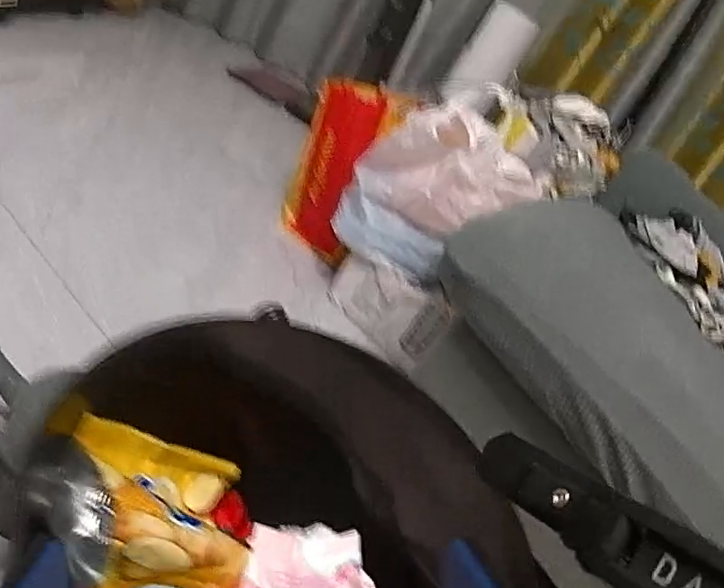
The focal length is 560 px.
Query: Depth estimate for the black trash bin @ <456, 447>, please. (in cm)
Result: 27.7 cm
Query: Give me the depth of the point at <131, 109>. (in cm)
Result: 133.1 cm
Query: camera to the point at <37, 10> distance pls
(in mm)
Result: 1613 mm
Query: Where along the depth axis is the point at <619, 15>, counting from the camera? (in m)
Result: 1.444 m
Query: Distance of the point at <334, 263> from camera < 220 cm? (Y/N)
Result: Y
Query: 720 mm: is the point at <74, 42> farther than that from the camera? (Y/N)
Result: Y
